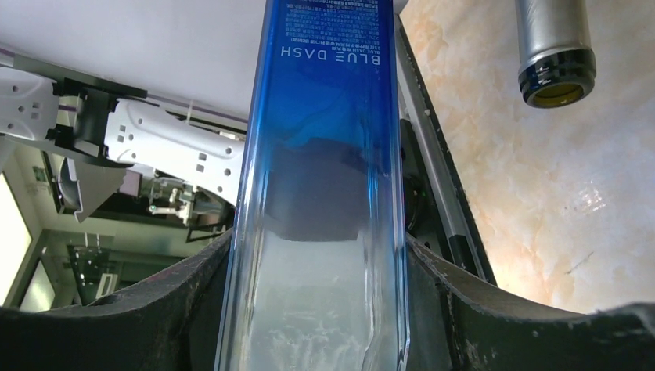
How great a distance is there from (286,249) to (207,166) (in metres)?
0.213

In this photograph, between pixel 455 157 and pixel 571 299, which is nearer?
pixel 571 299

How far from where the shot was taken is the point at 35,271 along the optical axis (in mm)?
4419

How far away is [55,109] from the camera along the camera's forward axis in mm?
357

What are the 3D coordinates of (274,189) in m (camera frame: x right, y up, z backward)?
(-0.018, -0.001, -0.118)

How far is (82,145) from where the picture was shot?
35.7 cm

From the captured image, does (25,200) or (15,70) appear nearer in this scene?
(15,70)

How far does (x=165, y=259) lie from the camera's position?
5.246m

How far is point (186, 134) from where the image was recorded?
31.3cm

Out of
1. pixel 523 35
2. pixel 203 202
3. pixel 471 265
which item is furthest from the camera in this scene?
pixel 203 202

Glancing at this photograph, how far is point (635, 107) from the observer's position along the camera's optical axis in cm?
18.8

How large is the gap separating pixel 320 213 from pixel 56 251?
19.905ft

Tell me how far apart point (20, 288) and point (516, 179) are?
5709 millimetres

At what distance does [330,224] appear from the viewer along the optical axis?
0.115 metres

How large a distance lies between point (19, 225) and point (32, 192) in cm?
43.3

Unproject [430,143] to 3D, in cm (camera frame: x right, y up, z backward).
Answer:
(10.4, 4.2, -33.9)

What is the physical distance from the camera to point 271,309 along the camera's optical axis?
0.103 metres

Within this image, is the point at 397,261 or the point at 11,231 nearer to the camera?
the point at 397,261

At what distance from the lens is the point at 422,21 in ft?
1.290

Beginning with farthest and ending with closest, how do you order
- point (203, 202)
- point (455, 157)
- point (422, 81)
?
point (203, 202) > point (422, 81) > point (455, 157)

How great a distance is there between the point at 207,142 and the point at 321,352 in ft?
0.806

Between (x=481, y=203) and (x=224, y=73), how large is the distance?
458mm

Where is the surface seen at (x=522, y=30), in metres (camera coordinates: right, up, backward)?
(0.092, 0.073, -0.158)
